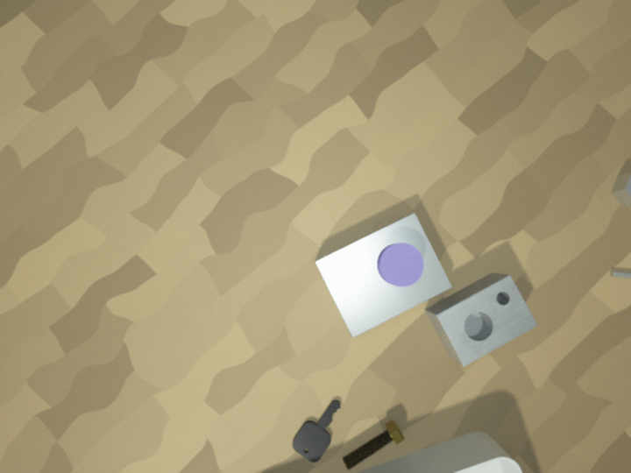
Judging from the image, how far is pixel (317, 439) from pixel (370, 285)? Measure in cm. 12.6
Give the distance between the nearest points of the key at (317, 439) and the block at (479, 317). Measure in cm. 9.4
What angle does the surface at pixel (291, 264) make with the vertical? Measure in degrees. 90
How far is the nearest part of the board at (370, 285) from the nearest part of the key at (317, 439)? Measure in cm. 5.3
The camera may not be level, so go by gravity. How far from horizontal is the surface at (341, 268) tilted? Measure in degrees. 0
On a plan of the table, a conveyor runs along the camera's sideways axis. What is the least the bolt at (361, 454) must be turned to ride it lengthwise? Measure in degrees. 31
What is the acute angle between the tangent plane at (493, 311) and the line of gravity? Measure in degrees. 90
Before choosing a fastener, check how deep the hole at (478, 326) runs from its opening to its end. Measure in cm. 1.6
